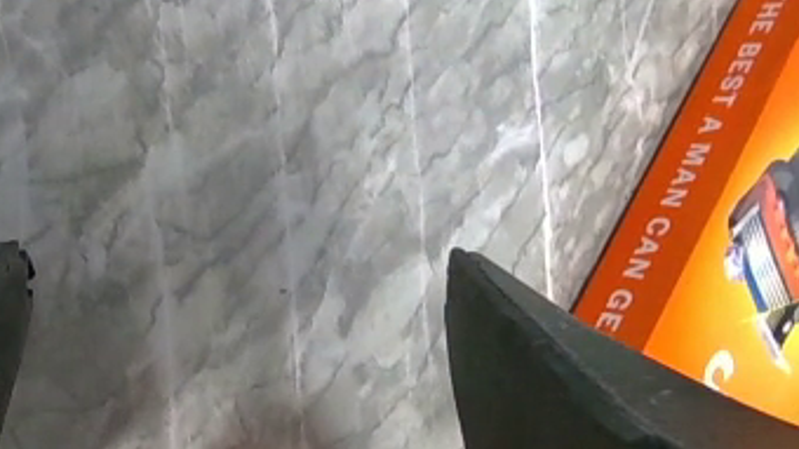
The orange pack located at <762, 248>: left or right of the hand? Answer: right
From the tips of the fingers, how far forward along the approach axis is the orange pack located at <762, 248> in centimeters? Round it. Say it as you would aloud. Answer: five centimetres
